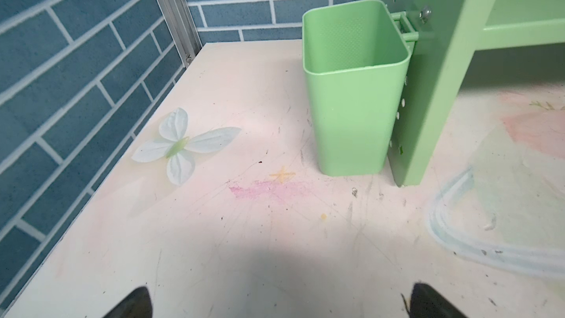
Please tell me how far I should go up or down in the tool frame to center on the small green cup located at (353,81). 0.047 m up
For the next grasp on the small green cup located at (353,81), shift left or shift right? right
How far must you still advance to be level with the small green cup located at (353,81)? ~0.099 m
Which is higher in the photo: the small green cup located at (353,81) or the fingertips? the small green cup located at (353,81)
